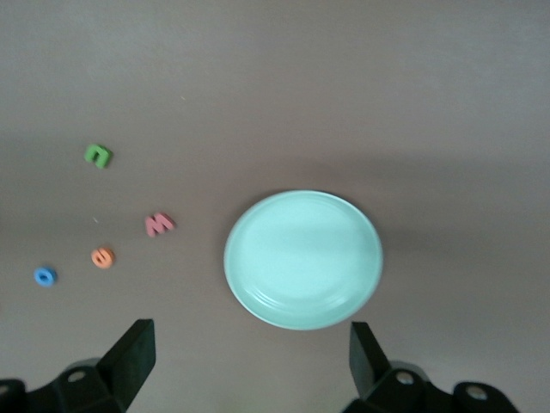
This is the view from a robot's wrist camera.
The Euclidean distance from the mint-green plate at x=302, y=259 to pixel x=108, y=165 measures 0.271 metres.
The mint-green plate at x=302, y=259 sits 0.441 metres from the camera.
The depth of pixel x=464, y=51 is 0.363 metres.
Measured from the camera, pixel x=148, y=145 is 0.397 metres away.
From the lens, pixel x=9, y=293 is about 0.465 metres away.
